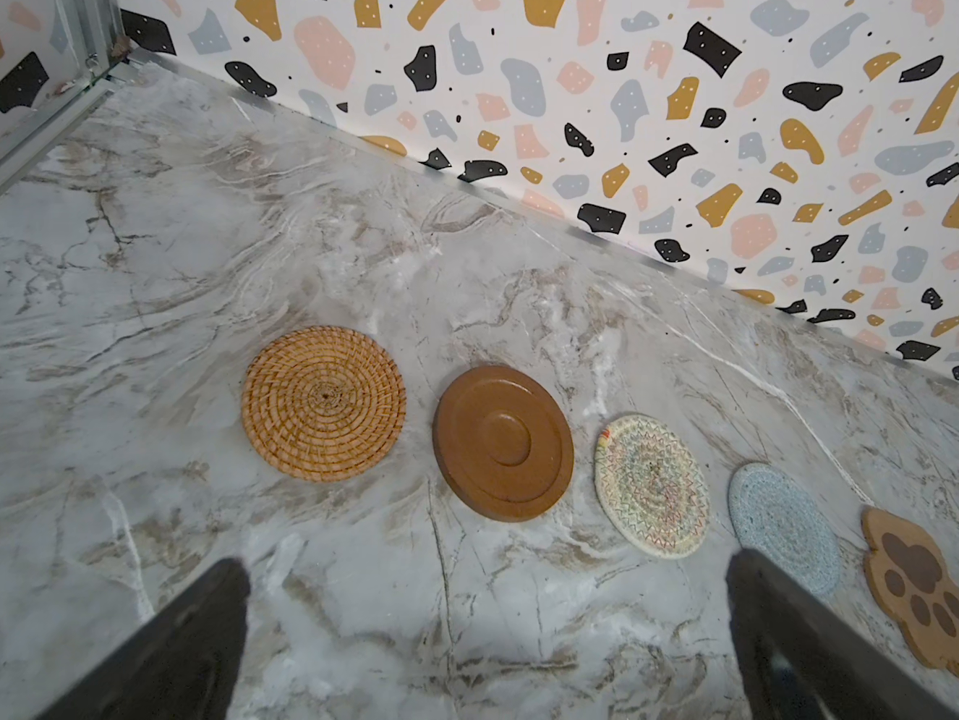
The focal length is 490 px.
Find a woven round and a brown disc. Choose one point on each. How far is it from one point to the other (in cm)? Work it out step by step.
Woven round: pixel (322, 386), depth ≈ 33.5 cm
Brown disc: pixel (505, 450), depth ≈ 35.7 cm
Gap in the image plane ≈ 13.5 cm
Depth gap = 35.7 − 33.5 = 2.2 cm
Total distance = √(gap in the image plane² + depth gap²) = √(13.5² + 2.2²) = 13.7 cm
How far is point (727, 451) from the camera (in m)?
0.447
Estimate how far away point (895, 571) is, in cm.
43.2
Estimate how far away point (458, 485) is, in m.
0.326
